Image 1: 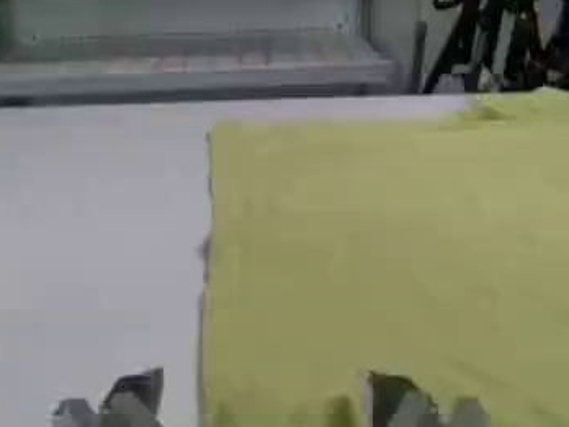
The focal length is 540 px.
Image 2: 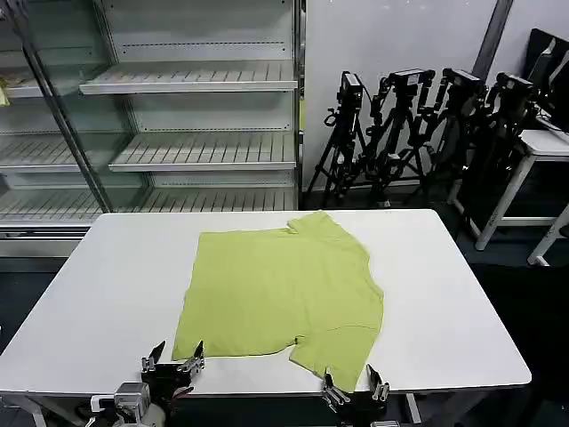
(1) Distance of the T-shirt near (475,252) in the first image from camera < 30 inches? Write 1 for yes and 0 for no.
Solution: 1
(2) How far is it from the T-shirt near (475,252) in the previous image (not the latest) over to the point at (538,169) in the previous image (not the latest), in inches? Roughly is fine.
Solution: ~6 inches.
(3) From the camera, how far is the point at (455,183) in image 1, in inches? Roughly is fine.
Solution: ~18 inches.
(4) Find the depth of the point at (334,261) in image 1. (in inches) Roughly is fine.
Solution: ~13 inches.
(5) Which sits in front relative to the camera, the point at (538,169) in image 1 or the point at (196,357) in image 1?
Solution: The point at (196,357) in image 1.
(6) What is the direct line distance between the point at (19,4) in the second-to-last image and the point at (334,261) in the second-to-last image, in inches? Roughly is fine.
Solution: ~53 inches.
